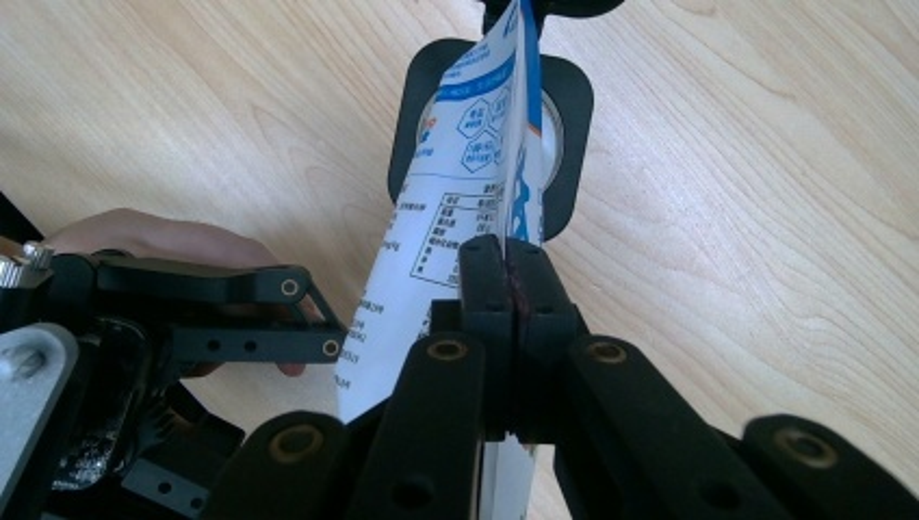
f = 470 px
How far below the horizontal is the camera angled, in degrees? 88°
